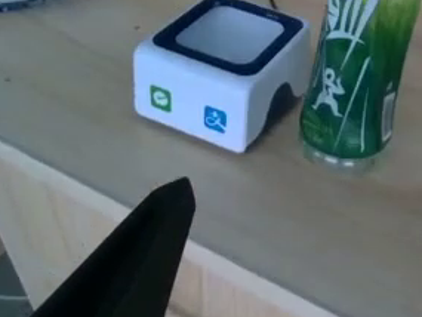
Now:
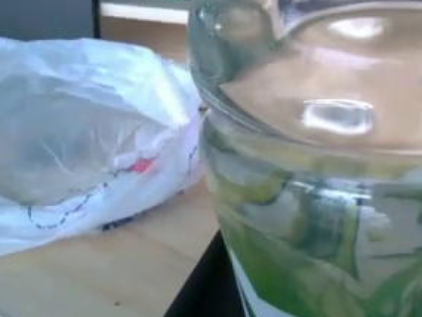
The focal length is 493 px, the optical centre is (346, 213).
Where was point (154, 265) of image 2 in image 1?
[50, 51]
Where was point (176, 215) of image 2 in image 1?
[79, 7]
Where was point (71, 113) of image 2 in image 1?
out of view
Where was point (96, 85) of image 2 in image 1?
out of view
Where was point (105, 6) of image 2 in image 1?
out of view
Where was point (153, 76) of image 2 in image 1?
out of view
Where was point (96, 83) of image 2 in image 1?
out of view
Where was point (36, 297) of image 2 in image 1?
out of view
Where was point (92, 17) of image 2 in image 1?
out of view
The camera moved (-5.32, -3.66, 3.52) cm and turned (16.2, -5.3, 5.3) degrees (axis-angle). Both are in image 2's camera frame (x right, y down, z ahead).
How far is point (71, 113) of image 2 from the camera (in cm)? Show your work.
In image 1: out of view, so can't triangulate
Depth ≈ 59.3 cm
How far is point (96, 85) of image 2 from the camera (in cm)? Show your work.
In image 1: out of view, so can't triangulate
Depth ≈ 58.5 cm
